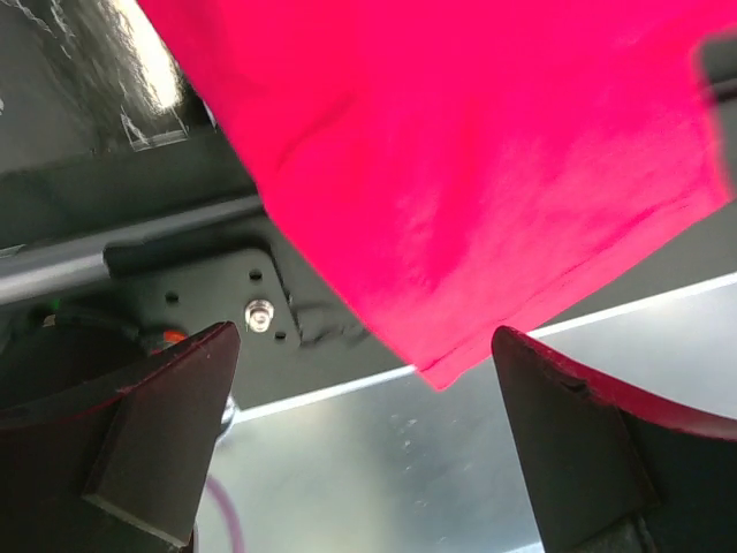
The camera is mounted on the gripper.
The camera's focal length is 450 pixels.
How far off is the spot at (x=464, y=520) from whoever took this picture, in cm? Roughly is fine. Roughly 42 cm
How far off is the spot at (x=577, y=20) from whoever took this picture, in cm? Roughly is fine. Roughly 18 cm
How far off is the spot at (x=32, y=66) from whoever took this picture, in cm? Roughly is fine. Roughly 15 cm
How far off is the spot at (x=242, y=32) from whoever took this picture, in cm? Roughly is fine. Roughly 16 cm
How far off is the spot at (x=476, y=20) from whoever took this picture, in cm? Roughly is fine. Roughly 17 cm
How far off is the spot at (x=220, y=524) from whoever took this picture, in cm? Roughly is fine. Roughly 34 cm
